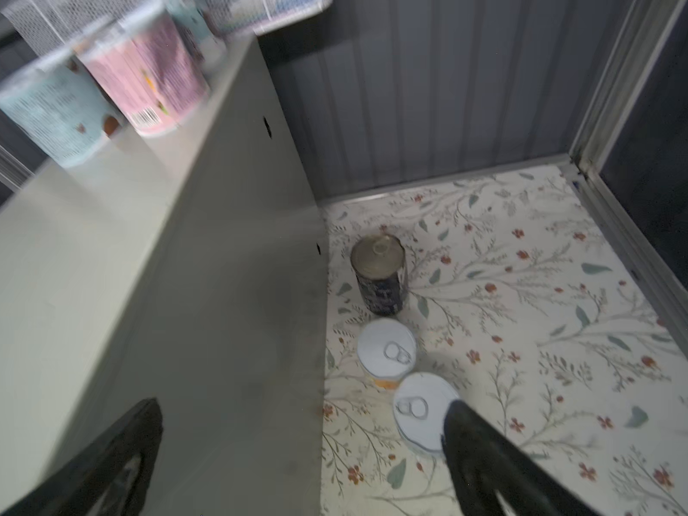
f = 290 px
The orange-labelled can seen at x=387, y=351 is how far from the camera? Report lengths in cm.
Answer:
38.4
Would the dark-blue can seen at x=379, y=277 be farther from the viewpoint than the pale-blue can seen at x=422, y=411?
Answer:
yes
Checking: how far is the surface at x=518, y=318 from my camera right now? Report lengths in cm.
Answer:
43.9
Is the surface at x=613, y=59 further away from the camera than the surface at x=131, y=461?
Answer:
yes
Checking: how far is the pale-blue can seen at x=422, y=411 from the dark-blue can seen at x=379, y=277? Report lengths in cm.
Answer:
15.1
Can you measure the surface at x=89, y=133 to the orange-labelled can seen at x=387, y=351? Report lengths in cm.
Answer:
38.5
Could you estimate how far the surface at x=88, y=383 is from the camera? Report lengths in cm.
Answer:
10.1
Depth reading at the surface at x=587, y=480? Report lengths in cm.
Answer:
33.7
